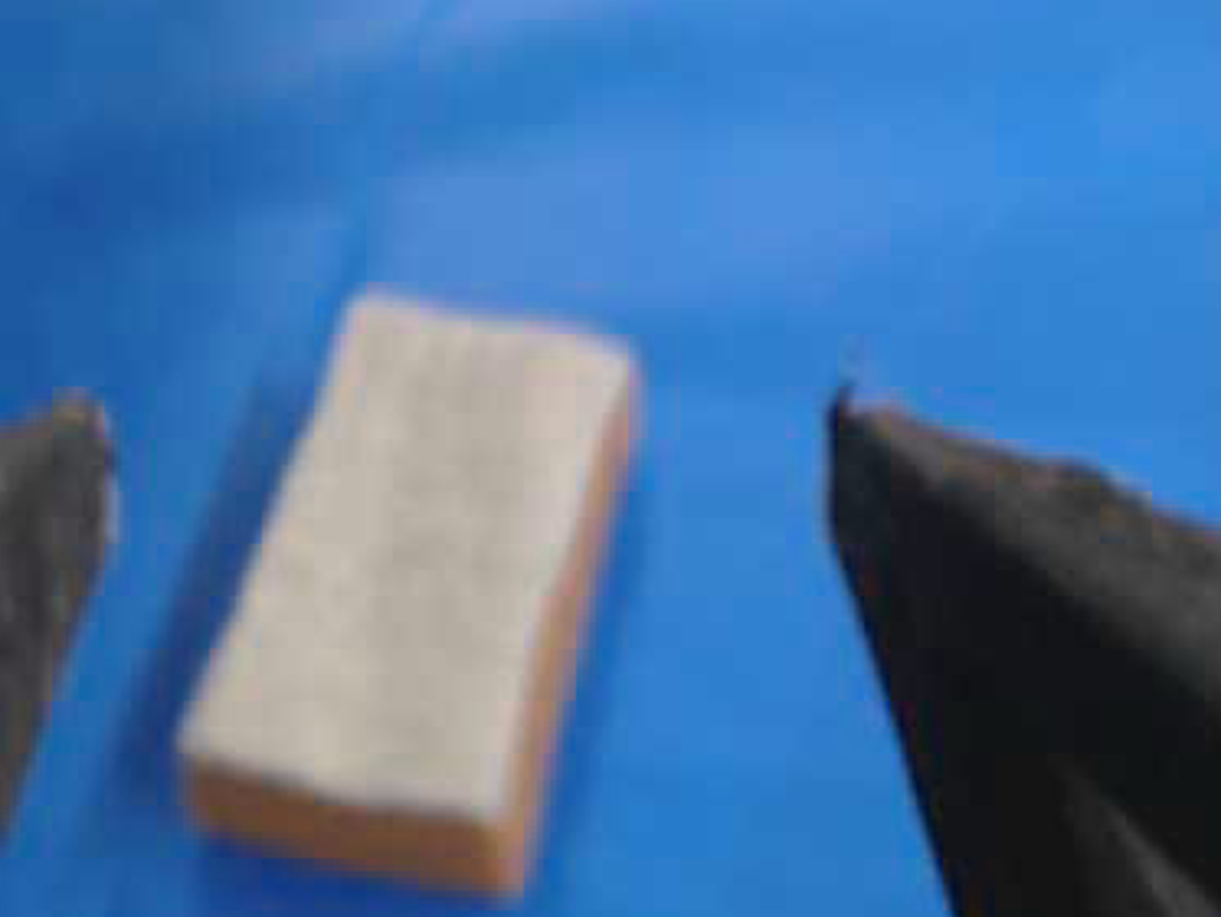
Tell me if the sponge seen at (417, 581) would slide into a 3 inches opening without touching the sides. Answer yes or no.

yes

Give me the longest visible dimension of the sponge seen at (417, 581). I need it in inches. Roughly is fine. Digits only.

4

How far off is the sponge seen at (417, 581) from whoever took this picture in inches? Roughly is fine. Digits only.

13

